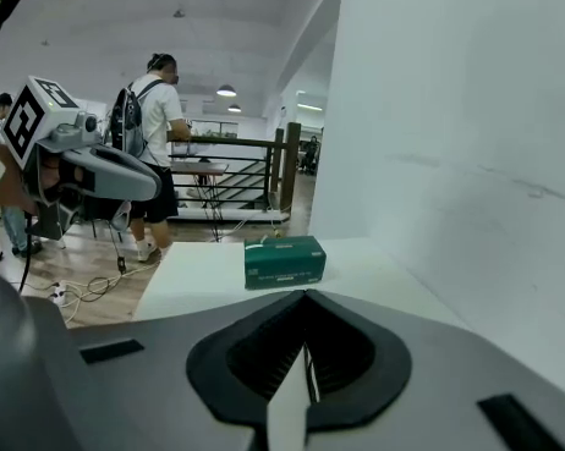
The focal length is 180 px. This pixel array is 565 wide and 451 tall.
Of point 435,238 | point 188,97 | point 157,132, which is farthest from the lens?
point 188,97

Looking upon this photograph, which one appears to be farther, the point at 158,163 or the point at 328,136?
the point at 158,163

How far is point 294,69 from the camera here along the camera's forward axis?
2177 mm

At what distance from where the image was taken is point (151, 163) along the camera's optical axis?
3.617 feet

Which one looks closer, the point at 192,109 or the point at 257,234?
the point at 257,234

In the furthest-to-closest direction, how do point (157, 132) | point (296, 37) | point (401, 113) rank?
point (296, 37), point (157, 132), point (401, 113)

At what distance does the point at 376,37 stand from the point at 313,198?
2.960 feet

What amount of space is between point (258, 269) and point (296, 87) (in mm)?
4379

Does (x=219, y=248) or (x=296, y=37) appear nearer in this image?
(x=219, y=248)

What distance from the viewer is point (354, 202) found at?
68.7cm

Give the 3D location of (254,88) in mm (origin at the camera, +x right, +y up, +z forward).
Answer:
(-881, 3831, 4390)

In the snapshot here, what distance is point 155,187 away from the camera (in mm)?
175

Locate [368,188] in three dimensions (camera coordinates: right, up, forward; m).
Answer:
(0.301, 0.125, 0.591)

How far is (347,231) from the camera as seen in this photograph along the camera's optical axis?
737 millimetres

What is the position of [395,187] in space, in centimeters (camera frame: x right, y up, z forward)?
(32.5, 10.4, 46.3)

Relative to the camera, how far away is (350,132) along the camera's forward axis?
68.9 centimetres

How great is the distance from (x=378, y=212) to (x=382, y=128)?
27.8cm

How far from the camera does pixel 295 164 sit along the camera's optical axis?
2.173 metres

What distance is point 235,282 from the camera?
0.375 metres

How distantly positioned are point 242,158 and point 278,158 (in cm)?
80.6

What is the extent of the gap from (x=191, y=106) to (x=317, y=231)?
6.182 metres

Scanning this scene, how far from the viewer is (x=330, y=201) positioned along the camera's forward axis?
2.933 feet

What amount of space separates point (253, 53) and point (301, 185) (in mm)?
3715
